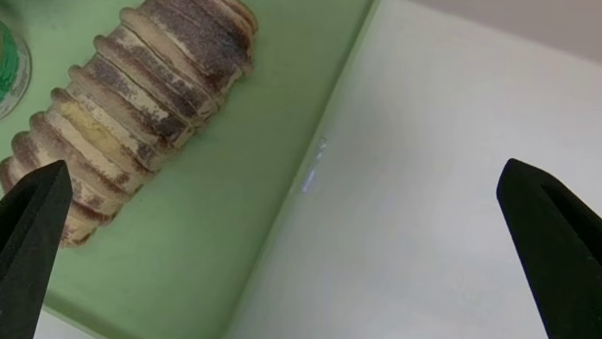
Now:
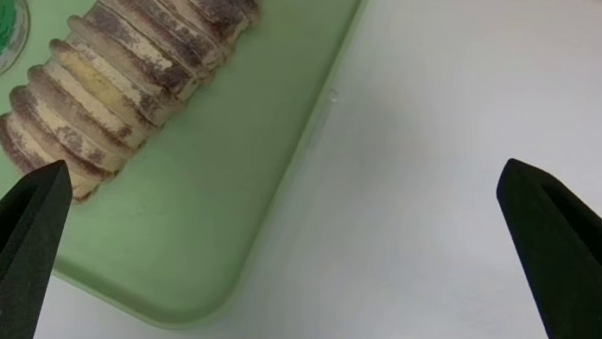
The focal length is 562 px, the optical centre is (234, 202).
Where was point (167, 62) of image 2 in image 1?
[164, 113]
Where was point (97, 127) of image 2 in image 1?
[95, 175]
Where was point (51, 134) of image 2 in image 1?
hidden
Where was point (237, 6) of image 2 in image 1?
[231, 59]
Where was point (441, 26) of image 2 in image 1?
[426, 77]
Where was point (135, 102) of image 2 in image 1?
[132, 151]
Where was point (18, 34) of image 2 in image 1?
[20, 79]
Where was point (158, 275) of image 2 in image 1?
[154, 315]
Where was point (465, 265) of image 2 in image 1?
[450, 309]
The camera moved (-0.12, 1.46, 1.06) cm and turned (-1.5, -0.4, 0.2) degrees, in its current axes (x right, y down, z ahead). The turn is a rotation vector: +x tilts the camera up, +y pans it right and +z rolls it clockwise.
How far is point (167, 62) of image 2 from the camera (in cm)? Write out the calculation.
In image 1: (164, 113)
Lens distortion: small
Corrected for the turn = (164, 113) rotated by (1.5, 0.4, -0.2) degrees = (167, 98)
Shift in y = 98 − 62 = 36 px
Pixels from centre = 98 − 202 = -104 px
Depth = (focal length × move down − pixels from centre × move ahead) / shift = (562 × 1.46 − (-104) × 1.06) / 36 = (820.52 − (-110.24)) / 36 = 930.76 / 36 = 25.9 cm
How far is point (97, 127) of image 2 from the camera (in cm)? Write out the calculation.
In image 1: (95, 175)
Lens distortion: small
Corrected for the turn = (95, 175) rotated by (1.5, 0.4, -0.2) degrees = (99, 161)
Shift in y = 161 − 127 = 34 px
Pixels from centre = 161 − 202 = -41 px
Depth = (focal length × move down − pixels from centre × move ahead) / shift = (562 × 1.46 − (-41) × 1.06) / 34 = (820.52 − (-43.46)) / 34 = 863.98 / 34 = 25.4 cm
